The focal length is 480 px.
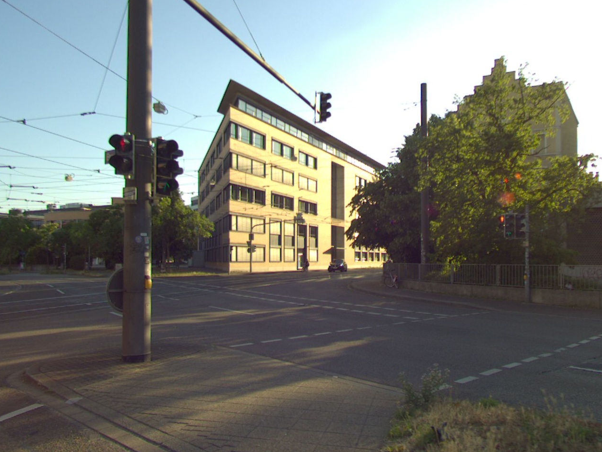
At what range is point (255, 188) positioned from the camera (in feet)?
196

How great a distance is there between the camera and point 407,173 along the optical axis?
27.5 metres

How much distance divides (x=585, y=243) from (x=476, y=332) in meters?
22.2

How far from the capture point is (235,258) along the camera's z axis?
55345 mm

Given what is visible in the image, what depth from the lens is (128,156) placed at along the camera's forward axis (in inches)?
263

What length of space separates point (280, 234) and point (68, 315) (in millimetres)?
49884

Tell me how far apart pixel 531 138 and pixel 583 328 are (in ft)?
35.9

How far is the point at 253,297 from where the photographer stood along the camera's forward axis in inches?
861

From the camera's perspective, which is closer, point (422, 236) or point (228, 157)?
point (422, 236)

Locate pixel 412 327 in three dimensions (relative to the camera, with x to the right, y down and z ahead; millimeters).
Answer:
(2737, 2404, 11460)

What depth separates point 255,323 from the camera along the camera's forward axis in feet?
40.4

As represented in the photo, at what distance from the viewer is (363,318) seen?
13.6 metres

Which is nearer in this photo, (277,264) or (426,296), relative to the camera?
(426,296)

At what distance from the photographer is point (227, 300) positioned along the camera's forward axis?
20.3 m

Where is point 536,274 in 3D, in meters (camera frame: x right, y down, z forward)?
(9.02, 1.80, 17.98)

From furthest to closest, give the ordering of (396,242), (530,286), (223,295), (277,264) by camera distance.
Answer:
(277,264), (396,242), (223,295), (530,286)

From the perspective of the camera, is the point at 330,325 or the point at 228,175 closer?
the point at 330,325

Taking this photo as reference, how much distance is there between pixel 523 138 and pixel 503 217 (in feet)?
11.2

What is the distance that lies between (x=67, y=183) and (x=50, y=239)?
40.3 m

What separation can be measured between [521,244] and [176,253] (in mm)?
52972

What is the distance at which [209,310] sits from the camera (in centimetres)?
1626

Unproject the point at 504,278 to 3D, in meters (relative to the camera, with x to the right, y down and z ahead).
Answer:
(8.01, 2.00, 18.44)

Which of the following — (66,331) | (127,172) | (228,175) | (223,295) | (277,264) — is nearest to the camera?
(127,172)
